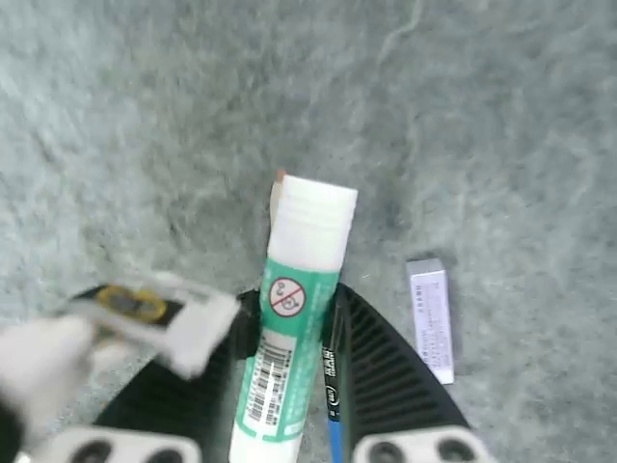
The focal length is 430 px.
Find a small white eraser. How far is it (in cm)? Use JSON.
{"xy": [427, 274], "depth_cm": 19.3}
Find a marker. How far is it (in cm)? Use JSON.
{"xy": [333, 327], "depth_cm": 12.9}
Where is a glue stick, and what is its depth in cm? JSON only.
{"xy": [311, 227], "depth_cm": 12.4}
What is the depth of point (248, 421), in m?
0.134
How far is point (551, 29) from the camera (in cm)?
17.3
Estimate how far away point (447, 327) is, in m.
0.201
